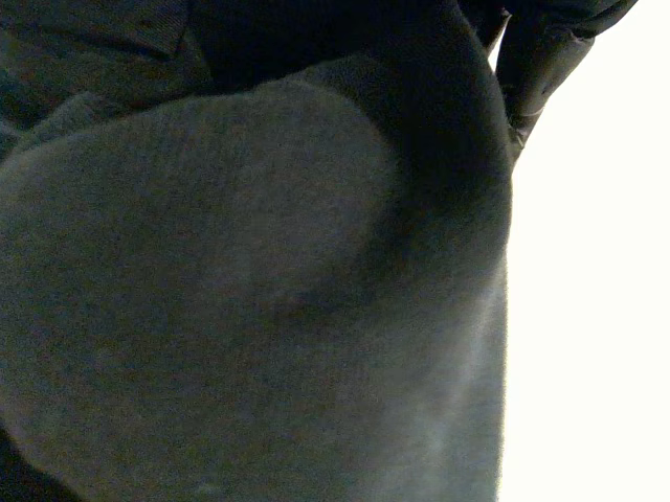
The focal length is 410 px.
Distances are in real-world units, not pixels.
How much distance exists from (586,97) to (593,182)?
13.6 cm

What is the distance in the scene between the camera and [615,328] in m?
0.49

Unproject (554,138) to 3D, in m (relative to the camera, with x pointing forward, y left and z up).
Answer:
(0.573, -0.312, 0.153)

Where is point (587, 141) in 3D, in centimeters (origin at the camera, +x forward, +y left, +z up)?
(57.6, -36.1, 14.9)

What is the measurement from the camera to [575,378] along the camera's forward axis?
476mm

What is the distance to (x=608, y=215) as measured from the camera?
54.2 cm

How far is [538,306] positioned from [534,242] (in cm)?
8.4

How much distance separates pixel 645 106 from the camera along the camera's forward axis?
0.60m

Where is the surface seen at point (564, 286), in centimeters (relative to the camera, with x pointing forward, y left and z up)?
(51.1, -29.1, -4.8)

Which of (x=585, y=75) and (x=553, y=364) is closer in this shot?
(x=553, y=364)

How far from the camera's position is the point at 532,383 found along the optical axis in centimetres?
47.2

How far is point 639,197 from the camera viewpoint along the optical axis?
1.809 feet

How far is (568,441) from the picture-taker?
45.5 cm

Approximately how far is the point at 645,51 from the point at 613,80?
8.1cm

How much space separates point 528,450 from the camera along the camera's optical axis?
451 millimetres

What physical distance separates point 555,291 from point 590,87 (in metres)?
0.32

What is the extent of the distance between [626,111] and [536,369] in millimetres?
407

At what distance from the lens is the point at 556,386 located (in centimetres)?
47.3

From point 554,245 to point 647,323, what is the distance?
0.459 ft
